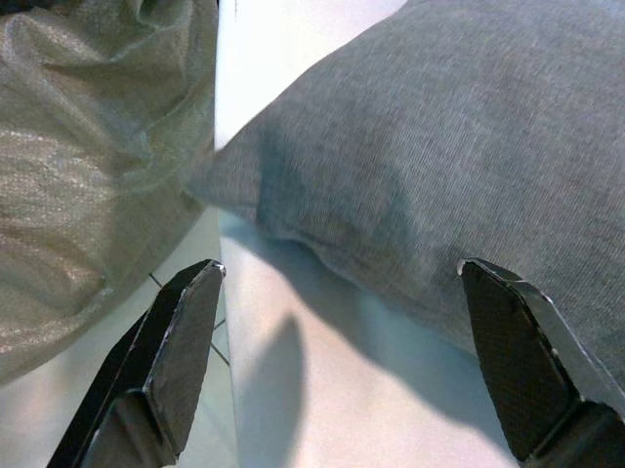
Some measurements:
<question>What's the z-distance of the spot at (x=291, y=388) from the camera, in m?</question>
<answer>0.175 metres</answer>
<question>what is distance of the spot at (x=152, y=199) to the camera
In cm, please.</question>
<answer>40.6 centimetres</answer>
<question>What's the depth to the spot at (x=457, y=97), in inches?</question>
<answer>5.4 inches</answer>
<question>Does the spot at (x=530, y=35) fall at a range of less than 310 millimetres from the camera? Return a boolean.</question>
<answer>true</answer>
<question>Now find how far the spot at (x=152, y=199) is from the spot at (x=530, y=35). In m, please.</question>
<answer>0.357 metres</answer>
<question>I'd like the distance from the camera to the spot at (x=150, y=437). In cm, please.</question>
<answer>7.2 centimetres</answer>
